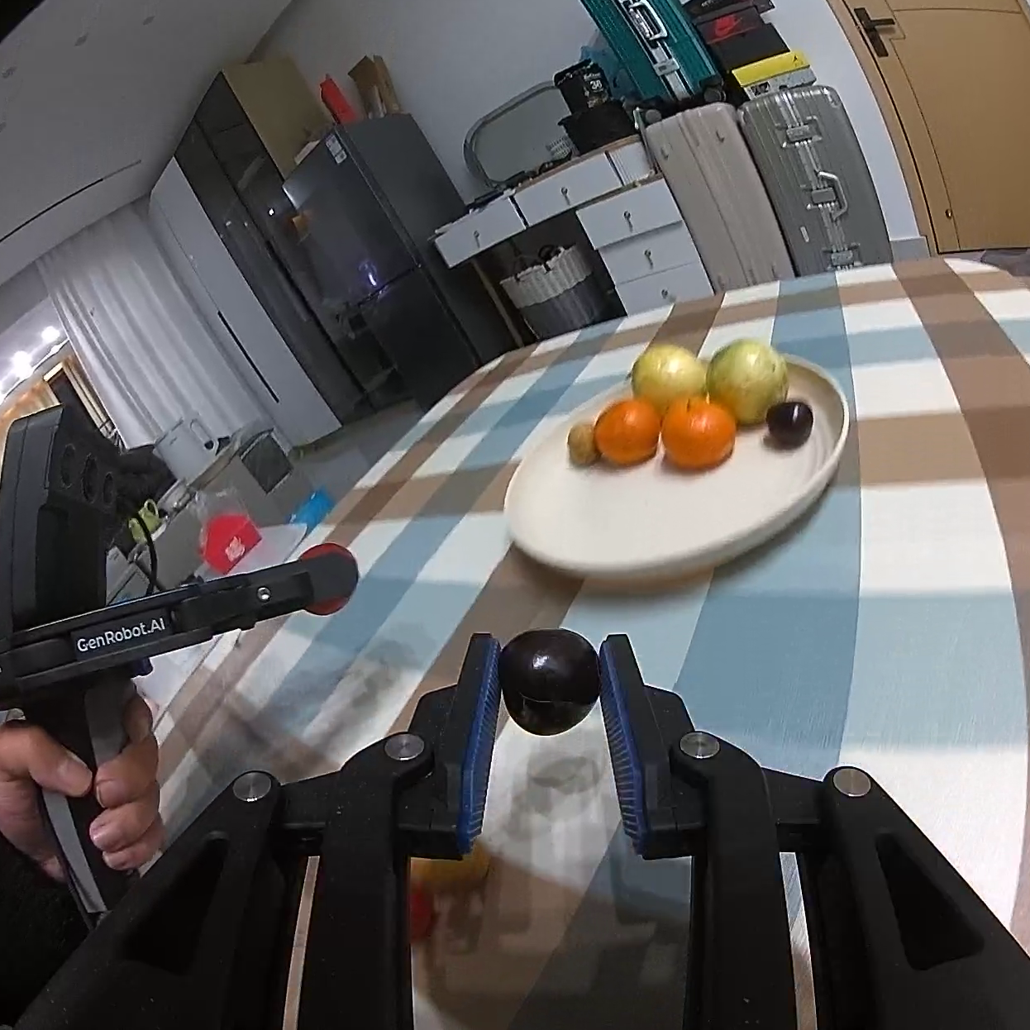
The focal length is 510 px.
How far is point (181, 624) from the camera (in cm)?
13.7
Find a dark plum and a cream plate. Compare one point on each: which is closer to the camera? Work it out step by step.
Dark plum: pixel (548, 669), depth ≈ 10.9 cm
Cream plate: pixel (654, 520), depth ≈ 25.8 cm
Compare the depths: 10.9 < 25.8
Closer: dark plum
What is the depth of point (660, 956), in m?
0.10
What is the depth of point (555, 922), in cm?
12.5
